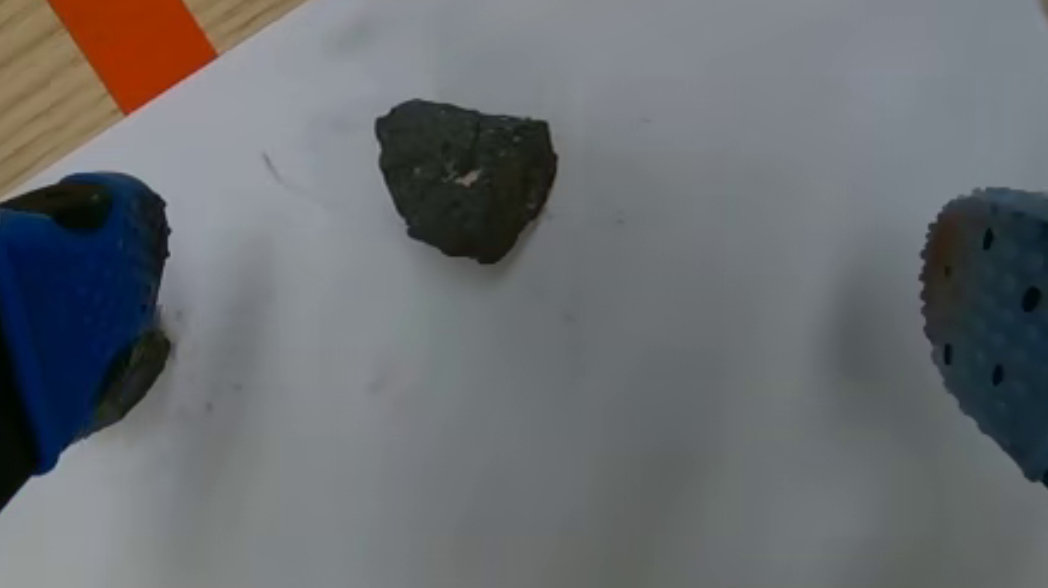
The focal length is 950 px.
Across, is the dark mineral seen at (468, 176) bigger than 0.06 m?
no
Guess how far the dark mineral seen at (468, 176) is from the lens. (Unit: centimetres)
14.0 cm
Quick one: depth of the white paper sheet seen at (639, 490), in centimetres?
17.1 cm
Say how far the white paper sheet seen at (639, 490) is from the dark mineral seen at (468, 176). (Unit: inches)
2.8 in
